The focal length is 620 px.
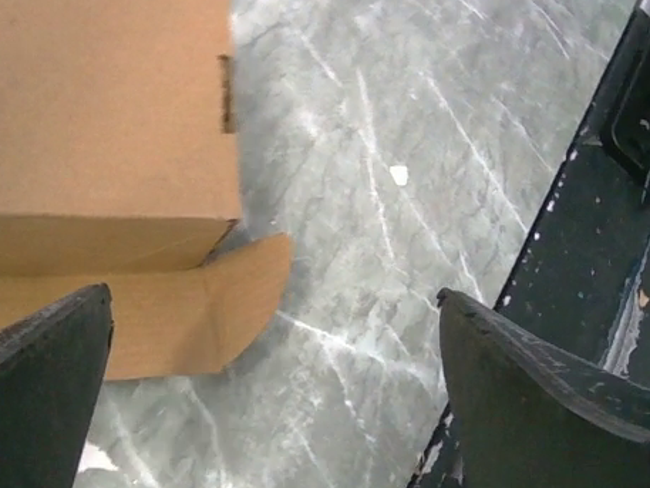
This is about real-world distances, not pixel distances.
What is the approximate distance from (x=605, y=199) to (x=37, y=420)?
0.31 m

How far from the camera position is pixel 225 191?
198 millimetres

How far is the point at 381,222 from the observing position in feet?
0.92

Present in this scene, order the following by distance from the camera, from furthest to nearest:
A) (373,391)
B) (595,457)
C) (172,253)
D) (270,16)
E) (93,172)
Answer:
1. (270,16)
2. (373,391)
3. (172,253)
4. (93,172)
5. (595,457)

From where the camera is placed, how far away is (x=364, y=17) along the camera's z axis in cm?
30.7

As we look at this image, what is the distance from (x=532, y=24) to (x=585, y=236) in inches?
4.98

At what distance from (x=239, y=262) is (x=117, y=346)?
2.06 inches

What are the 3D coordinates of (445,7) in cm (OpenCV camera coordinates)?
(6.5, -12.7, 33.0)

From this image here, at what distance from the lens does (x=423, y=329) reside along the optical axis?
0.27m

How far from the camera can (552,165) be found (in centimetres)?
33.1

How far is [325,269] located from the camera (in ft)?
0.86

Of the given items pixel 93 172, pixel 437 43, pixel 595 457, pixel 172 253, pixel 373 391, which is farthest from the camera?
pixel 437 43

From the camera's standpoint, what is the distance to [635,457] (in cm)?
6.4

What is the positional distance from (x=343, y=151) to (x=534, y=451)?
206 mm

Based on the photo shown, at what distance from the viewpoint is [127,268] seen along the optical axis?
0.722ft

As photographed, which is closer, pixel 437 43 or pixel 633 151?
pixel 437 43

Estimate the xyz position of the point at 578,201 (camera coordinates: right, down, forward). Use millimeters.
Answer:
(134, -23, 330)

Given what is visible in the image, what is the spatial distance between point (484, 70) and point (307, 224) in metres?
0.14

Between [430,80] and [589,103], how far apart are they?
4.27 inches

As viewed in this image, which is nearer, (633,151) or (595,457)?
(595,457)

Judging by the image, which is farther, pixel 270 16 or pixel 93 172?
pixel 270 16

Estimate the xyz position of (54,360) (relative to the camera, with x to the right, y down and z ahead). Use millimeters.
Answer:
(-50, 21, 111)

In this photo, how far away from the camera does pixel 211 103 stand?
0.20m
